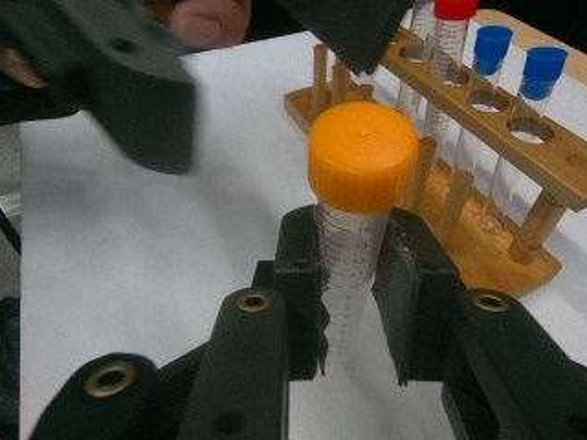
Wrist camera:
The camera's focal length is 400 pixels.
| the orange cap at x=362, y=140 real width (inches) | 0.6 |
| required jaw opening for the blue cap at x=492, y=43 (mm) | 15 |
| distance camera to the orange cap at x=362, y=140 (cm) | 6.0 |
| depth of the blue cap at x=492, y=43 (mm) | 189 |
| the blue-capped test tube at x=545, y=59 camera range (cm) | 17.3 |
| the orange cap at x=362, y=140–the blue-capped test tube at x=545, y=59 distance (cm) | 15.9 |
